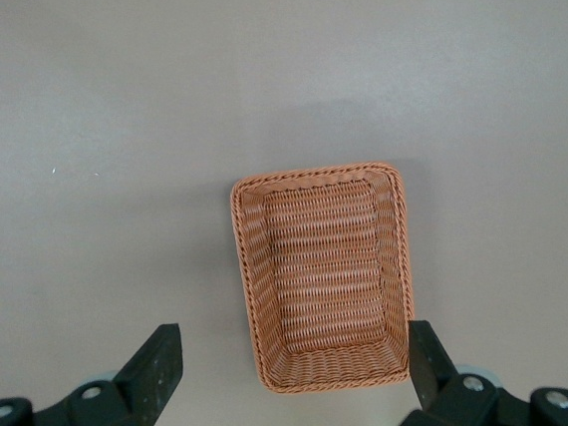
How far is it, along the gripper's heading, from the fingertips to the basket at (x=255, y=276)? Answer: Roughly 400 mm ahead of the tips.
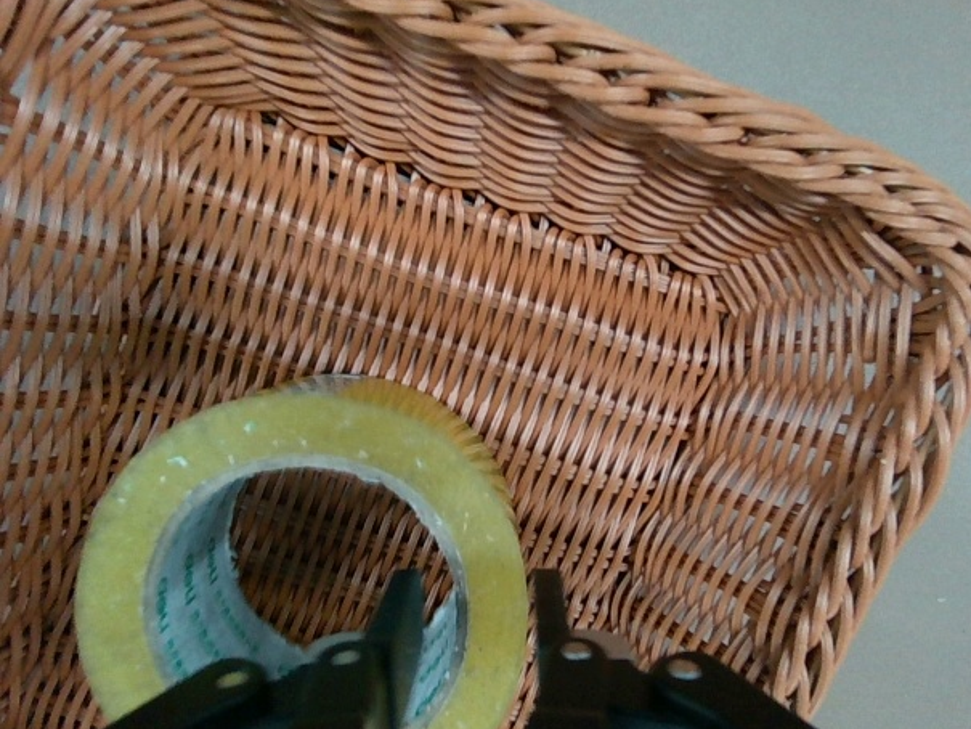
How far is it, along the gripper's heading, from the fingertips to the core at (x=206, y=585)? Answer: Roughly 20 mm ahead of the tips.
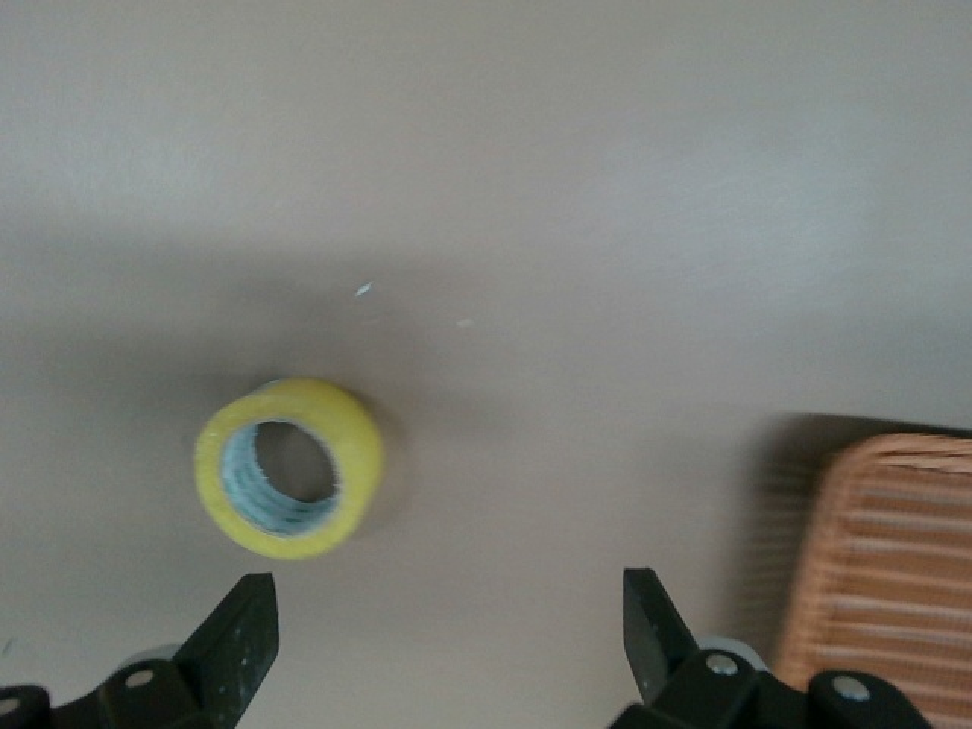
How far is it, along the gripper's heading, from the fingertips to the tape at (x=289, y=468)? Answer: Roughly 234 mm ahead of the tips.
